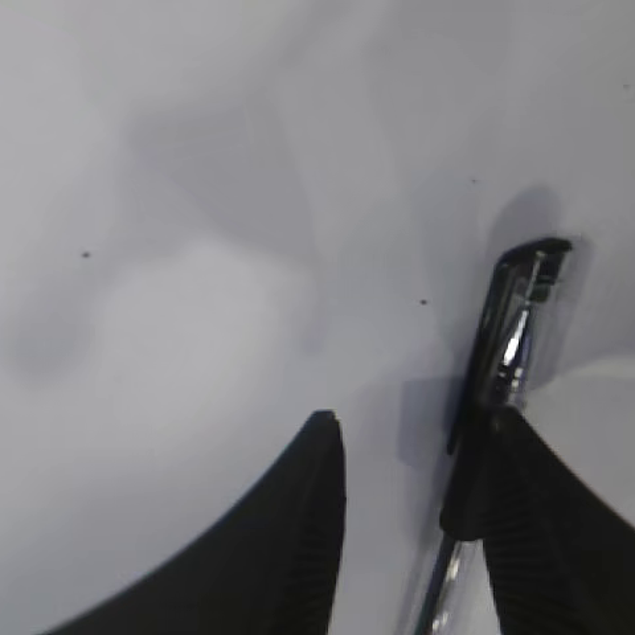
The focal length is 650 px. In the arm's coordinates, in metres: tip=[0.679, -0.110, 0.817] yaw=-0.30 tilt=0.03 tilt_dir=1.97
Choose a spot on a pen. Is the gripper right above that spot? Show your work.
Pen: at (507, 355)
Going straight down, the gripper lands at: (408, 369)
Error right in the picture ≈ 0.019 m
Error up in the picture ≈ 0.008 m
Picture right, in the arm's axes = (cos(yaw), sin(yaw)) = (cos(-0.30), sin(-0.30)) = (0.955, -0.296)
Picture up, in the arm's axes = (-sin(yaw), cos(yaw)) = (0.296, 0.955)
Move = error right · picture right + error up · picture up = 0.019 · (0.955, -0.296) + 0.008 · (0.296, 0.955) = (0.021, 0.002) m
New position = tip + move = (0.679, -0.110) + (0.021, 0.002) = (0.700, -0.108) m
Distance to move = √(0.021² + 0.002²) = 0.021 m
Lined up (within 0.02 m)? 0.021 ≥ 0.02, so no
